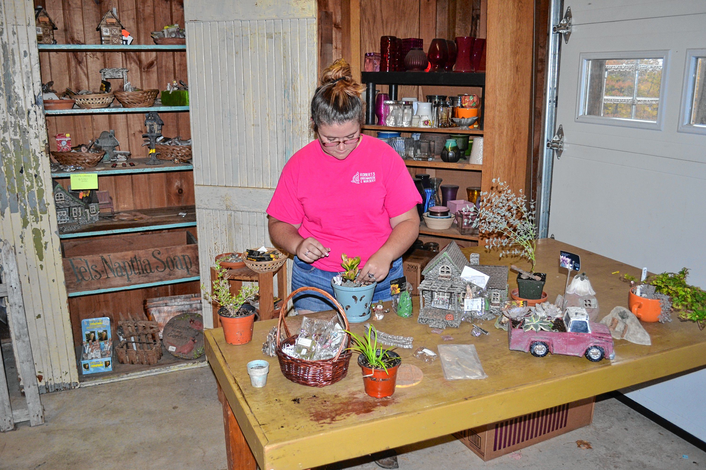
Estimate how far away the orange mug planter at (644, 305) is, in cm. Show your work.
Endpoints: (628, 302), (660, 314)
Actual span: about 12.2 cm
Apparent span = sqrt((660 - 628)^2 + (314 - 302)^2) = 34 px
Focal length: about 560 px
Depth = focal length * actual span / apparent span = 560 * 12.2 / 34 = 200.9 cm
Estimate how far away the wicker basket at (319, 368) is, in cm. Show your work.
Endpoints: (314, 287), (314, 386)
Actual span: about 28.0 cm
Apparent span = 386 - 287 = 99 px
Depth = focal length * actual span / apparent span = 560 * 28.0 / 99 = 158.4 cm
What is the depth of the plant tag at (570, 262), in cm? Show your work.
Endpoints: (559, 260), (580, 260)
Actual span: about 7.6 cm
Apparent span = 580 - 559 = 21 px
Depth = focal length * actual span / apparent span = 560 * 7.6 / 21 = 202.7 cm
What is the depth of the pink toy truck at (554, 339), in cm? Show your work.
Endpoints: (508, 339), (613, 342)
Actual span: about 32.5 cm
Apparent span = sqrt((613 - 508)^2 + (342 - 339)^2) = 105 px
Depth = focal length * actual span / apparent span = 560 * 32.5 / 105 = 173.3 cm
